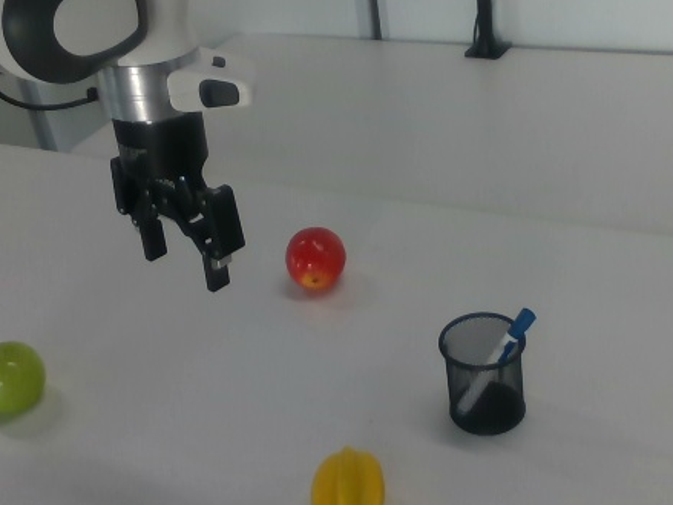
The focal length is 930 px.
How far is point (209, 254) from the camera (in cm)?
81.3
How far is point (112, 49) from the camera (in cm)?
67.3
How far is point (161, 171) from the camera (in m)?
0.781
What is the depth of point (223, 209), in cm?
79.0
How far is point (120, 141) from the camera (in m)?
0.784
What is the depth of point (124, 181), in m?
0.863
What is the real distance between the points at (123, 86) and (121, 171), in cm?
13.5
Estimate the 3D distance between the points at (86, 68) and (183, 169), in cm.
14.3
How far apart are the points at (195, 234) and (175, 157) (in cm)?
7.2
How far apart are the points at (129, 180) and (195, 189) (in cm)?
10.0
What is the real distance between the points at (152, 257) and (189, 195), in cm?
12.4
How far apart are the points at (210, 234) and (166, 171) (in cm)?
6.5
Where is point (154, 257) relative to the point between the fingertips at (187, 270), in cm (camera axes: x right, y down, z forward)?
-3.6, -1.3, 2.1
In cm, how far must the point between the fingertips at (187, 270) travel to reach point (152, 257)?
4.4
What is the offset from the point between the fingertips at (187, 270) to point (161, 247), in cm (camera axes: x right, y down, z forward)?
-3.0, -2.1, 2.5
